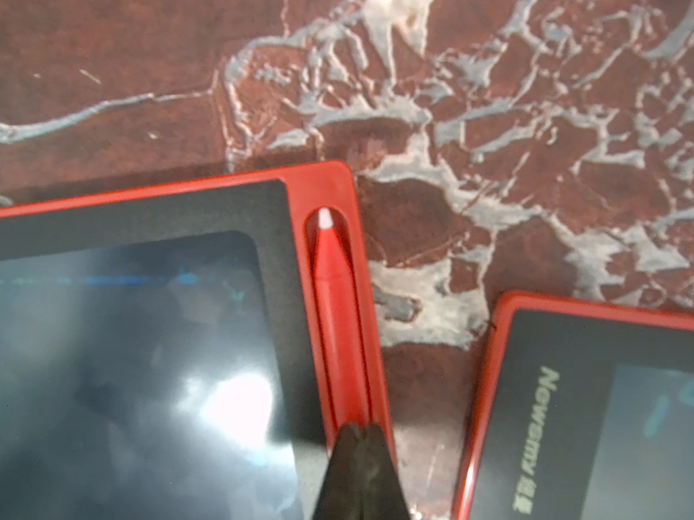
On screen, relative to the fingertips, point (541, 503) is lower.
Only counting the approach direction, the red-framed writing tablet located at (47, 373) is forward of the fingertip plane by 1.0 centimeters.
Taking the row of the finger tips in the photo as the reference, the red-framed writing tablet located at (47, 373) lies above it.
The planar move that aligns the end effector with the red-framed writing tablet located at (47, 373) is 7.9 centimeters left and 1.1 centimeters up.
